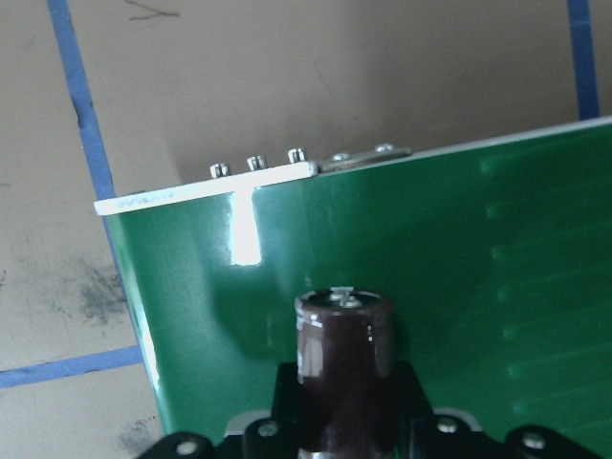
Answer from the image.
Query: Relative to the camera, is the point at (245, 39) nearer than the point at (497, 222)? True or false?
Result: false
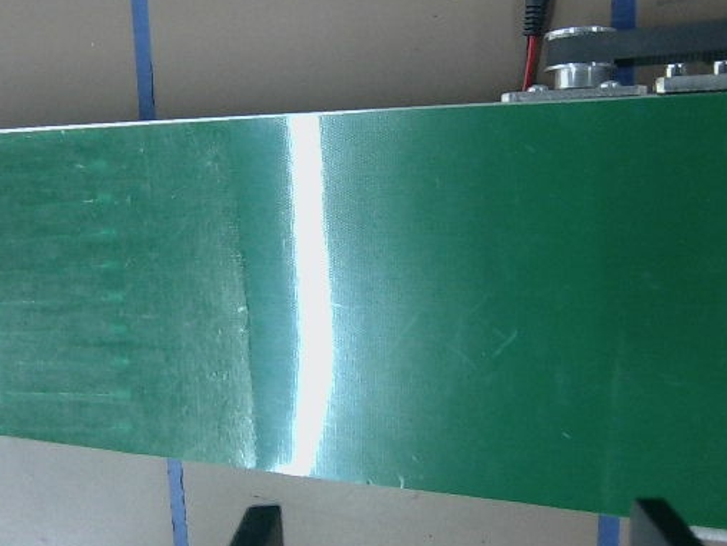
Query: Relative to the camera, is the point at (123, 202) nearer than the point at (580, 346)? True or false?
Result: false
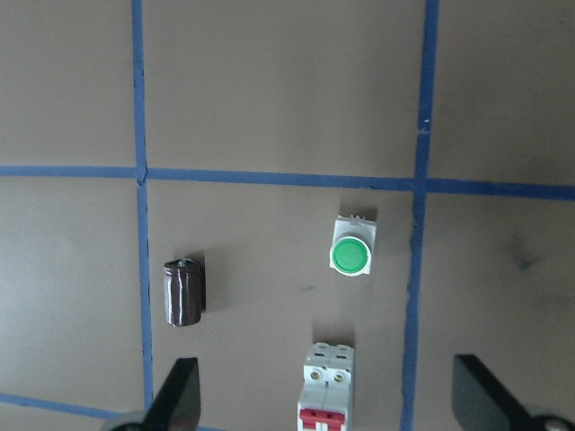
Query: Relative to the camera, is the point at (429, 299) nearer than the point at (75, 388)? True or false?
Result: true
